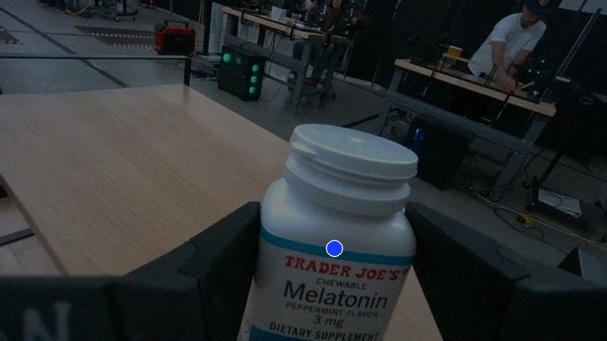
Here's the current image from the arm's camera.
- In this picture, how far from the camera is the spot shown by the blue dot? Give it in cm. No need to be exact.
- 9 centimetres
